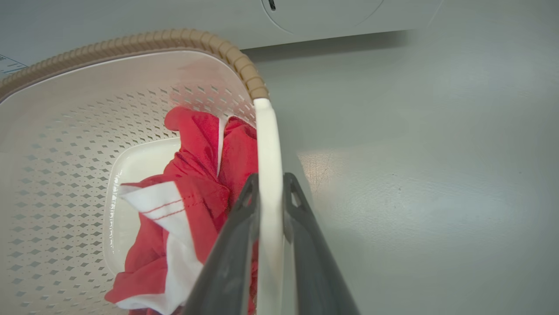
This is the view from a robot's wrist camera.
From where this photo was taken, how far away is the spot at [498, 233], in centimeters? 19.7 centimeters.
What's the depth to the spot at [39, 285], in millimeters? 194 millimeters.
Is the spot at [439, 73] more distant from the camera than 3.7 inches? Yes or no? Yes.
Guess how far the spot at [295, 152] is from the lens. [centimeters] 25.8 centimeters.
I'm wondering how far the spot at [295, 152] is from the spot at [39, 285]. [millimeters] 292 millimeters.
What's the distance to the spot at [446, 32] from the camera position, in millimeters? 242 millimeters.
